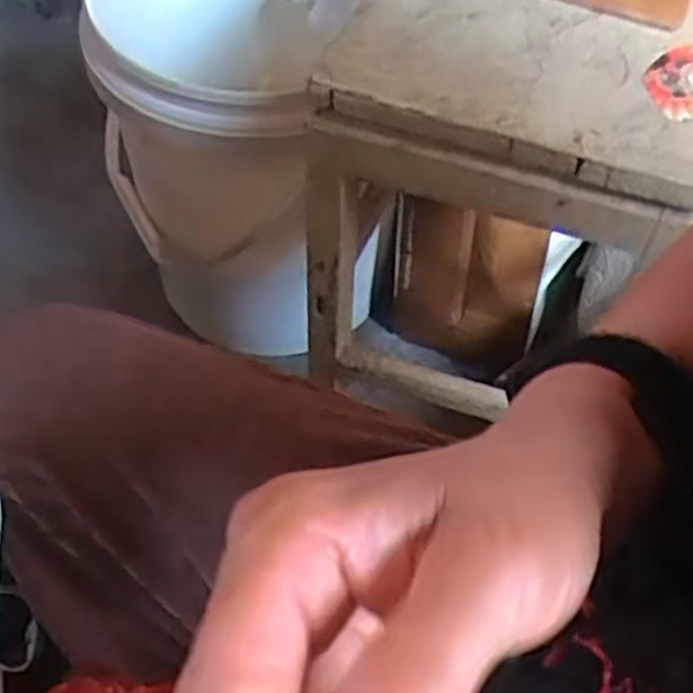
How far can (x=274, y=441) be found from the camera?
1.253ft

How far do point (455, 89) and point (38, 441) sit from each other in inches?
13.23

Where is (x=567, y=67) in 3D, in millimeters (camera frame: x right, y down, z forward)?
(141, -178, 589)

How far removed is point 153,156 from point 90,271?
0.297m

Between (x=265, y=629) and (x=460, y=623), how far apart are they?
36 mm

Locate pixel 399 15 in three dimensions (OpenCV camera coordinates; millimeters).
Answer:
(34, -214, 602)

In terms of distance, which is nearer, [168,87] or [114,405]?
[114,405]

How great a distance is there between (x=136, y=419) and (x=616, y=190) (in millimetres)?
326

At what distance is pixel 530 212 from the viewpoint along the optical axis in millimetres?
581

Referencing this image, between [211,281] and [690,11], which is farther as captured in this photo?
[211,281]

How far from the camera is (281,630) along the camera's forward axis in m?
0.167

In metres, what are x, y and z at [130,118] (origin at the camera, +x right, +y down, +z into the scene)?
(-0.177, -0.185, 0.761)

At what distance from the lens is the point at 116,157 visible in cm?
88.7

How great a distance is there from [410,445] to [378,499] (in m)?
0.225

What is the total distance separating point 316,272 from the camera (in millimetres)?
688

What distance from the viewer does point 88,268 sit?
1.028 metres

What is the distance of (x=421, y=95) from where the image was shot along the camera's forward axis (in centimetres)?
54.9

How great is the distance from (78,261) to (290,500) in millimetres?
906

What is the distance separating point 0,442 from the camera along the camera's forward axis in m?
0.370

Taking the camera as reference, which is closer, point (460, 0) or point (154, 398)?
point (154, 398)

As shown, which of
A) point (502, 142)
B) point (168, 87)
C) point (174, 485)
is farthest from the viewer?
point (168, 87)

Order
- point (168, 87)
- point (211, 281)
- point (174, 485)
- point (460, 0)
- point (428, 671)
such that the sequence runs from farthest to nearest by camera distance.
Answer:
point (211, 281), point (168, 87), point (460, 0), point (174, 485), point (428, 671)

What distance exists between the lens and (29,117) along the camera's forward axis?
112.3 centimetres
